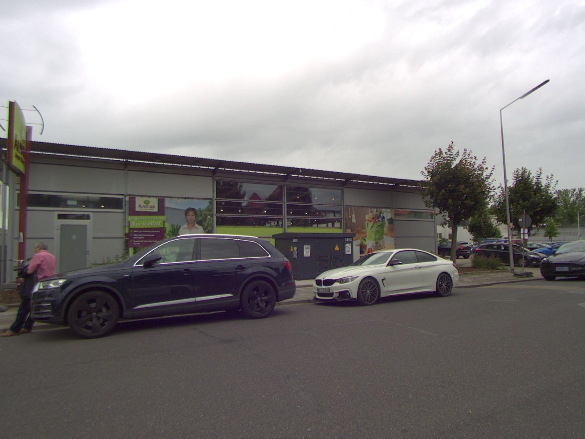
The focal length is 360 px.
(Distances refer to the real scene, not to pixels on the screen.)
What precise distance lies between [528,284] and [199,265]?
10830mm

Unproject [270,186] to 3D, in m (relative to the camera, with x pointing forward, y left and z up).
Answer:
(18.94, 1.19, 1.65)

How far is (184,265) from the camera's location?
22.2 feet

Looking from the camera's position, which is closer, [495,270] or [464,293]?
[464,293]

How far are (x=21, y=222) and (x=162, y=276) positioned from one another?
787cm

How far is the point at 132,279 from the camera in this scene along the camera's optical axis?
6.20 m

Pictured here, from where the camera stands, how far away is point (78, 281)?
230 inches

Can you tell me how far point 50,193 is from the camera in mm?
13508

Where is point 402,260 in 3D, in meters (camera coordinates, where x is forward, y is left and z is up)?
(9.83, -2.99, -1.07)

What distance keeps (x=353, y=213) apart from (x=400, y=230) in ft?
13.2

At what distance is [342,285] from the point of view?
879 centimetres

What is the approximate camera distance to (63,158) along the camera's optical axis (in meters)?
13.8

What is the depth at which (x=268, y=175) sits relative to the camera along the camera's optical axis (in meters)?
18.2

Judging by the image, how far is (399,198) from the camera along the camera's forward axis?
22661mm

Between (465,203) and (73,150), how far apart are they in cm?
1859

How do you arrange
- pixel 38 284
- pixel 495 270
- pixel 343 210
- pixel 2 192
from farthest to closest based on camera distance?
pixel 343 210
pixel 495 270
pixel 2 192
pixel 38 284

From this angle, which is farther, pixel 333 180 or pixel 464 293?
pixel 333 180

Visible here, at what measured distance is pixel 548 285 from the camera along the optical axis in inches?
441

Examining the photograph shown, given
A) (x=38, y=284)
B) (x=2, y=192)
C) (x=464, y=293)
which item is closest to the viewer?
(x=38, y=284)

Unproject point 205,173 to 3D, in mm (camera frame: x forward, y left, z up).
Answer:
(16561, 4015, 2036)

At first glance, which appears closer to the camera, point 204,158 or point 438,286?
point 438,286

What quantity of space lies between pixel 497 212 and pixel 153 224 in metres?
23.6

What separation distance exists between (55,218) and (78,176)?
1760 millimetres
